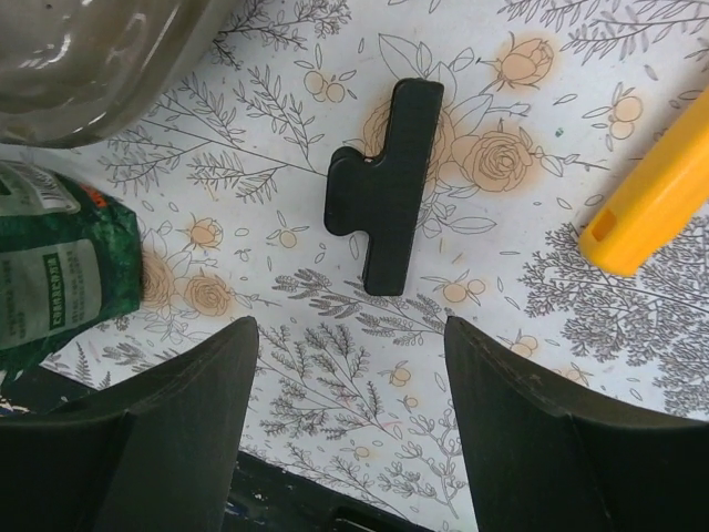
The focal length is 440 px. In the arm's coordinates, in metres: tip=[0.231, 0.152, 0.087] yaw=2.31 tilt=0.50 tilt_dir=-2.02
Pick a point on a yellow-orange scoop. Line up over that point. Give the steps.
Yellow-orange scoop: at (666, 188)
Spot straight below the gripper: (381, 257)
Offset right in the picture ≈ 0.106 m
Offset up in the picture ≈ 0.041 m
Picture right, in the arm's axes = (cos(yaw), sin(yaw)) = (cos(2.31), sin(2.31)) = (-0.674, 0.739)
Picture up, in the arm's axes = (-sin(yaw), cos(yaw)) = (-0.739, -0.674)
Move = offset right · picture right + offset up · picture up = 0.106 · (-0.674, 0.739) + 0.041 · (-0.739, -0.674) = (-0.102, 0.051) m
Goal = tip + move = (0.231, 0.152) + (-0.102, 0.051) = (0.129, 0.203) m
Length of the move = √((-0.102)² + 0.051²) = 0.114 m
Already lined up (within 0.02 m)? 0.114 ≥ 0.02, so no
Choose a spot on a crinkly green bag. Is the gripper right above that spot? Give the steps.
Crinkly green bag: at (70, 241)
Spot straight below the gripper: (381, 257)
Offset right in the picture ≈ -0.141 m
Offset up in the picture ≈ 0.010 m
Picture right, in the arm's axes = (cos(yaw), sin(yaw)) = (cos(2.31), sin(2.31)) = (-0.674, 0.739)
Picture up, in the arm's axes = (-sin(yaw), cos(yaw)) = (-0.739, -0.674)
Move = offset right · picture right + offset up · picture up = -0.141 · (-0.674, 0.739) + 0.010 · (-0.739, -0.674) = (0.088, -0.111) m
Goal = tip + move = (0.231, 0.152) + (0.088, -0.111) = (0.319, 0.041) m
Length of the move = √(0.088² + (-0.111)²) = 0.142 m
Lined up (within 0.02 m)? 0.142 ≥ 0.02, so no
